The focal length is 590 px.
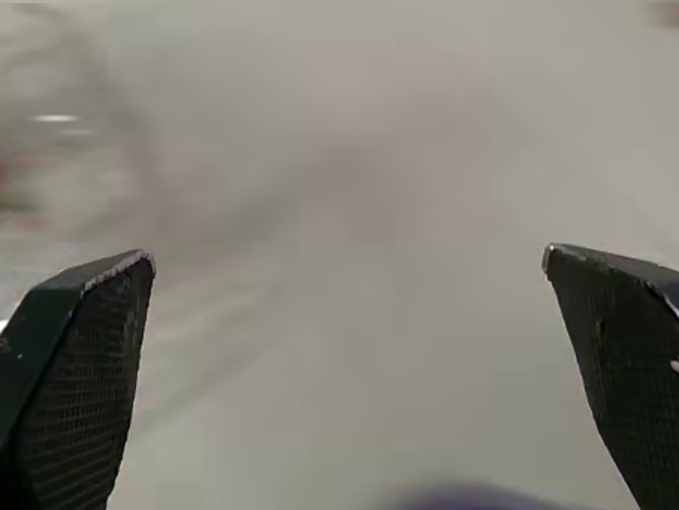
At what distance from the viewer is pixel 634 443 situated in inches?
3.16

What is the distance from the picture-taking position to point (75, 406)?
67 millimetres

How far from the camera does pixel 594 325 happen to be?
9.0 centimetres

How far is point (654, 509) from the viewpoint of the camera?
77 mm

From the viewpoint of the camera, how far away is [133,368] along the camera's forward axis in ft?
0.294

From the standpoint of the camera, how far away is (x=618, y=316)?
83 mm

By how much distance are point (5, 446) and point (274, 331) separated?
0.750 ft

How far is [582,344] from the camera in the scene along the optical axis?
94 mm

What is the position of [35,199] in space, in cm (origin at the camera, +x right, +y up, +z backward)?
(-17.0, 3.1, -31.5)

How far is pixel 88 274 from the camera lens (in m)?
0.079

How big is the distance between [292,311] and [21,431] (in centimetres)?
23.2

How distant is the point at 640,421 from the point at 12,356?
0.076 meters

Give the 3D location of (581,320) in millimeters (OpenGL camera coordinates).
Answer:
(37, -10, -95)

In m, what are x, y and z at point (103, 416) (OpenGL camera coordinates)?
(-0.031, -0.021, -0.075)

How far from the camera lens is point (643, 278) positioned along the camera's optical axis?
3.05 inches
